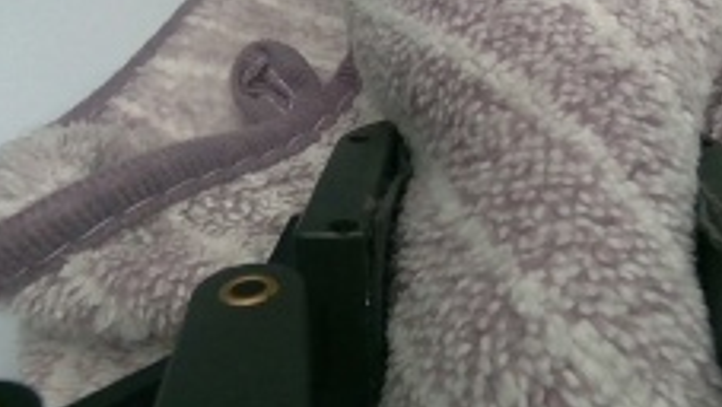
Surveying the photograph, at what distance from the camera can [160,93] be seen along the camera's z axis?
146 mm

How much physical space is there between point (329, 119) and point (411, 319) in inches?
2.22

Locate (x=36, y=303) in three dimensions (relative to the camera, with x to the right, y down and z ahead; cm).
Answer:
(-4.5, 1.4, 10.5)

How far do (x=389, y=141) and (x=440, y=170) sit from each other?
0.47 inches

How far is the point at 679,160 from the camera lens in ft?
0.254

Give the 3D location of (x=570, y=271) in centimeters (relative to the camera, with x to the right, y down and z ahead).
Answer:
(2.2, 0.7, 7.0)

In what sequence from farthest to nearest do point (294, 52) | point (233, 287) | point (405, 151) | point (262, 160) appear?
point (294, 52) → point (262, 160) → point (405, 151) → point (233, 287)

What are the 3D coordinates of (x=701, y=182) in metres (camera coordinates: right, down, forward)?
(0.041, -0.002, 0.080)

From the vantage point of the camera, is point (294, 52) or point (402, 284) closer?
point (402, 284)

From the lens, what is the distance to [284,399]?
0.186 feet

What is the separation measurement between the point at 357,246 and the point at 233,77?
0.083 metres

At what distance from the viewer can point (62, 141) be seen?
130 mm

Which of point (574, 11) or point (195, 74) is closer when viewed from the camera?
point (574, 11)

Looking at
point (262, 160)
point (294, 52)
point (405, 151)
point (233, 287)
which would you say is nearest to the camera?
point (233, 287)

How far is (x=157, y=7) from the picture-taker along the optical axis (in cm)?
17.0

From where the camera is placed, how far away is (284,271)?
0.240ft

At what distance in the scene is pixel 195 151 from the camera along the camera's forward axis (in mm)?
114

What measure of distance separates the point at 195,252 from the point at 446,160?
0.136 feet

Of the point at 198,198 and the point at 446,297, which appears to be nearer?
the point at 446,297

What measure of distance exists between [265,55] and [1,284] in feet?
0.217

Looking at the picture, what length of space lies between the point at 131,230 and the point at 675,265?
0.077m

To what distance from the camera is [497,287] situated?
7.2 cm

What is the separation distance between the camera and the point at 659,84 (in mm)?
80
